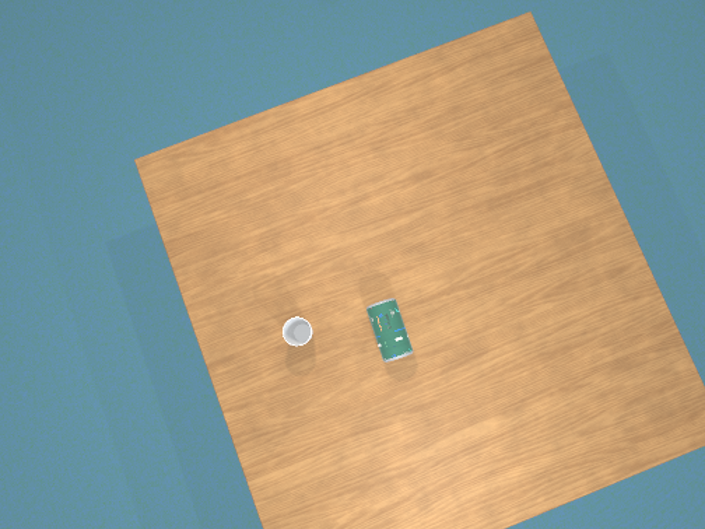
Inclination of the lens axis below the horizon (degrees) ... 81 degrees
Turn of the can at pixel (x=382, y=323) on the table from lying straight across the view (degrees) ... 72 degrees
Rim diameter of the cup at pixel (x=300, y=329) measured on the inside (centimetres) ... 5.5 centimetres
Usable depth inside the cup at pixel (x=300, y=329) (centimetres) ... 8.4 centimetres
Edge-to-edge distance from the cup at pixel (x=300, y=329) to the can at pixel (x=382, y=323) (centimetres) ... 12.0 centimetres
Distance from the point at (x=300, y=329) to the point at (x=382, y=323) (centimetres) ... 18.7 centimetres
